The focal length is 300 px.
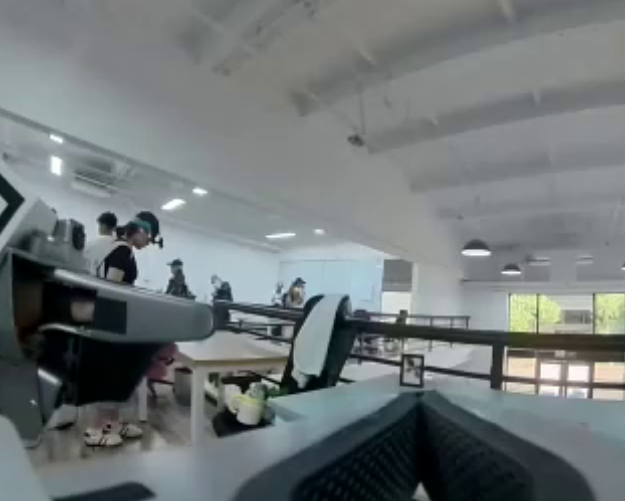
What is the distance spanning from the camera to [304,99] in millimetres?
4025

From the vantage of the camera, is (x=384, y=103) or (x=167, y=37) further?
(x=384, y=103)

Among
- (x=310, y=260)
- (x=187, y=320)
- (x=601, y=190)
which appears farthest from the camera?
(x=310, y=260)

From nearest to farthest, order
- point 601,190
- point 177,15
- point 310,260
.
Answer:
point 177,15 → point 601,190 → point 310,260

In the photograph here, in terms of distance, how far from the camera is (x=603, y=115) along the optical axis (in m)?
2.449

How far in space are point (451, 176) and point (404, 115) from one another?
1886mm

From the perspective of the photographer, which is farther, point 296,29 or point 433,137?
point 433,137

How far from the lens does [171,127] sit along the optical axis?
3.231 meters

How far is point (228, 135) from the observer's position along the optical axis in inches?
142.94

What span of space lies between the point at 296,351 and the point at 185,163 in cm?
256.5

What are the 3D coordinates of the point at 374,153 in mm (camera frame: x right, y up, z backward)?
(1008, 1670, -5024)

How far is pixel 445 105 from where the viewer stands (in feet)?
11.485

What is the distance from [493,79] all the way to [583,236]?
488.0 cm

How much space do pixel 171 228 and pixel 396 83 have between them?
566.8cm

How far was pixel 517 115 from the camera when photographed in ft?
10.063

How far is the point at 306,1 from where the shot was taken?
2.227 metres

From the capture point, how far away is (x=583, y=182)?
3746mm

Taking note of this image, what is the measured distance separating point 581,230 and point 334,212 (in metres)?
5.460

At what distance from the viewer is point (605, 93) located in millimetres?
2173

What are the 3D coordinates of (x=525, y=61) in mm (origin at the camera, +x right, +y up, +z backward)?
(2105, 2078, -2337)

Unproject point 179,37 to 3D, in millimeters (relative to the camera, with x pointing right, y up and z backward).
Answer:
(-1555, 2183, -2937)

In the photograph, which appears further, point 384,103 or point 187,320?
point 384,103

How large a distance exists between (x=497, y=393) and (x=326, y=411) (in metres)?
0.783
